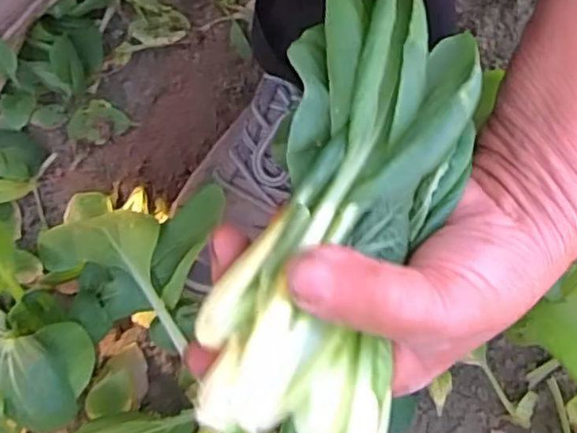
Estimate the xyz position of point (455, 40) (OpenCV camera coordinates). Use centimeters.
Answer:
(5.9, -6.2, 22.2)

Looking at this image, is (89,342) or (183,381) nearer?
(89,342)

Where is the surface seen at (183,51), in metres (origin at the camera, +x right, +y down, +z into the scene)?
(-0.075, -0.118, 0.466)

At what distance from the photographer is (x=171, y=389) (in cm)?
40.2

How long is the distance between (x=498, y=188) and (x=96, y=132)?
306 mm

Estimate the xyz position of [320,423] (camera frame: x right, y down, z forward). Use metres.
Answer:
(0.010, 0.065, 0.199)

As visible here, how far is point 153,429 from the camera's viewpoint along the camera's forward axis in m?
0.34

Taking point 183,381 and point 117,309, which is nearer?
point 117,309

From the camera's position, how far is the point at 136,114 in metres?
0.46

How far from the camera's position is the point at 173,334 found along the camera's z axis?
33.2 cm

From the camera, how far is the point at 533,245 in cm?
21.9

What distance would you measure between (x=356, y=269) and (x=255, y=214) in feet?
0.64

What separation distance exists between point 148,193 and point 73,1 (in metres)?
0.17

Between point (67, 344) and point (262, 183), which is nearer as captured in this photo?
point (67, 344)

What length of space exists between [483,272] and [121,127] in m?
0.32

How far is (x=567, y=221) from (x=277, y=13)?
17.0cm

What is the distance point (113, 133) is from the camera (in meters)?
0.45

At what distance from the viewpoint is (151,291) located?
334 mm

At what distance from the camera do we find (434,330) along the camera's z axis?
19.5 centimetres

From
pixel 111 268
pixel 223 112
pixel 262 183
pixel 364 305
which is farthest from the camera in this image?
pixel 223 112

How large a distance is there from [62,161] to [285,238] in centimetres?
30.0

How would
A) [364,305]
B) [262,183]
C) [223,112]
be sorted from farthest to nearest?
[223,112], [262,183], [364,305]

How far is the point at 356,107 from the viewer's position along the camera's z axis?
7.93 inches
